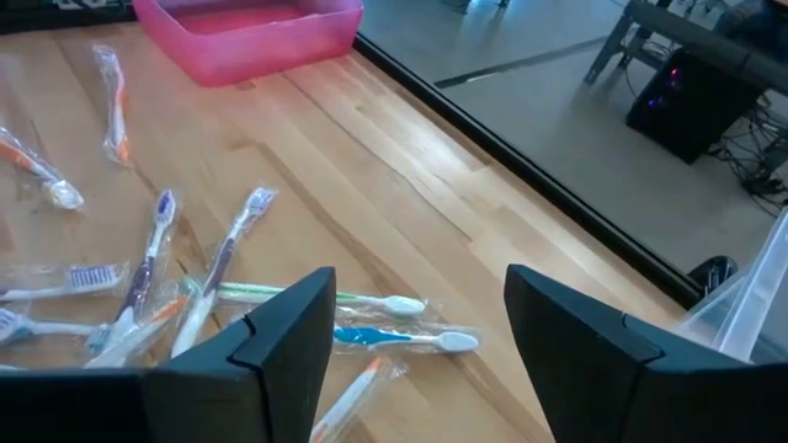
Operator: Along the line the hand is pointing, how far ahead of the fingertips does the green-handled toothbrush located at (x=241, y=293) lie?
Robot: Roughly 16.6 centimetres ahead of the tips.
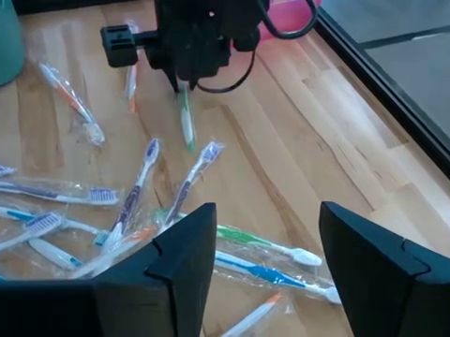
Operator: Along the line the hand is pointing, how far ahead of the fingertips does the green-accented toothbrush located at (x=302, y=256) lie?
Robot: Roughly 16.4 centimetres ahead of the tips.
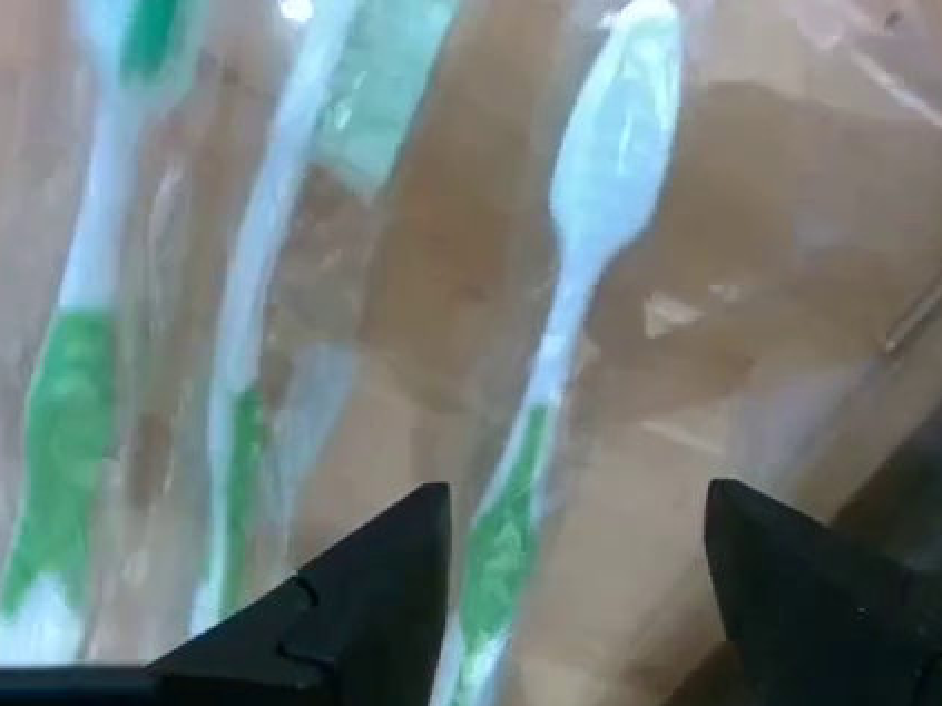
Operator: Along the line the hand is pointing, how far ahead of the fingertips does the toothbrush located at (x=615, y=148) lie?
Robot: Roughly 1.8 centimetres ahead of the tips.
